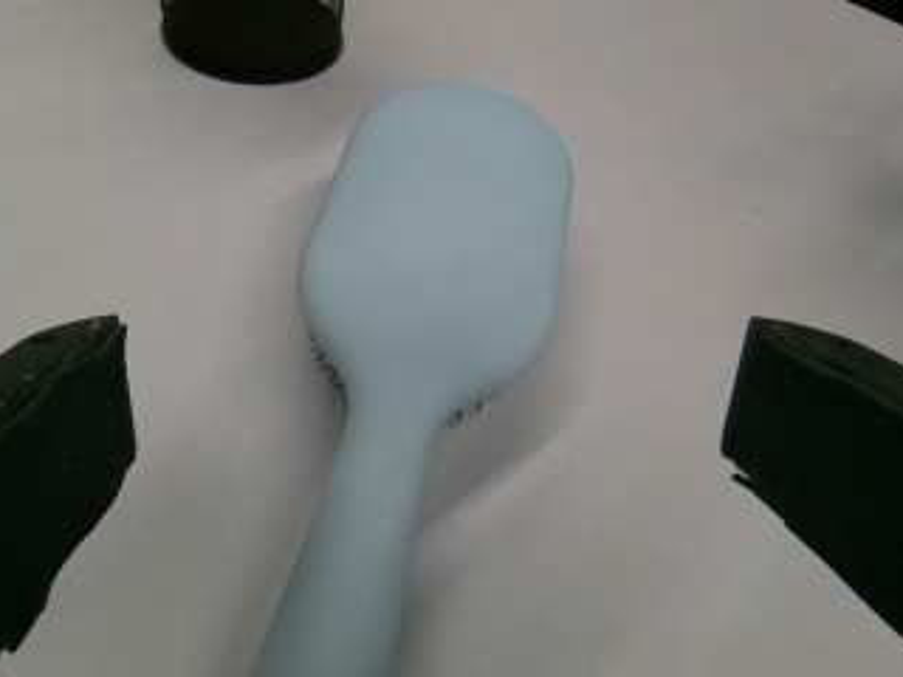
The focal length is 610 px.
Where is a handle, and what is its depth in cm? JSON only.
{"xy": [337, 619], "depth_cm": 11.7}
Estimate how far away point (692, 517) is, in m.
0.171
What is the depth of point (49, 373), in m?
0.074
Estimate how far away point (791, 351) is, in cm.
7.8
